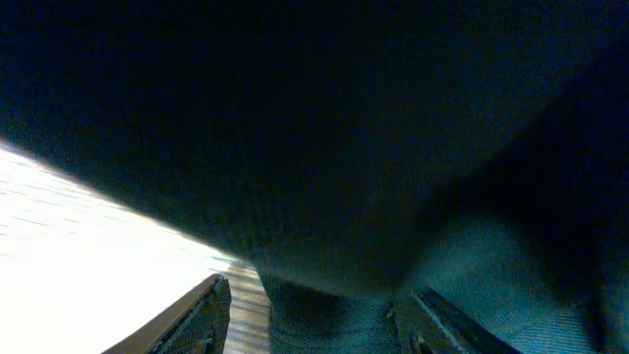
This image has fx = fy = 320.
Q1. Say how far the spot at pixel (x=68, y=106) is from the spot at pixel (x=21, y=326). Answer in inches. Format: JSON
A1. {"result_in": 3.2}

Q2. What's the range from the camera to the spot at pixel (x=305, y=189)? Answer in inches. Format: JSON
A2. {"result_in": 4.5}

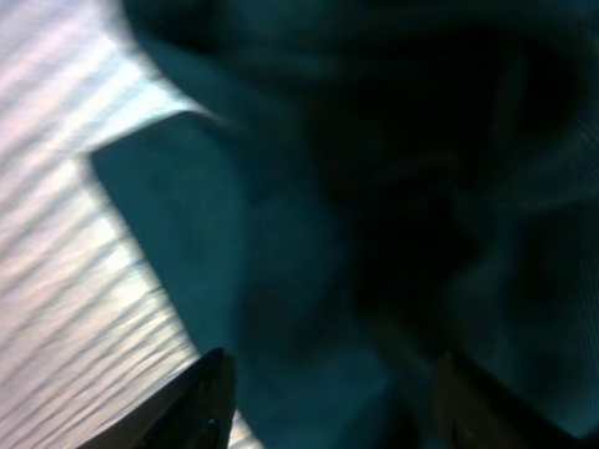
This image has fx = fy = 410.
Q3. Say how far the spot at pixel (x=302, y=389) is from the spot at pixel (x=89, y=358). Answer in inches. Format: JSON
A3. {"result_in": 3.2}

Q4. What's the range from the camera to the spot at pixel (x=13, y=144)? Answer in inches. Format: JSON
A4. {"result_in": 5.6}

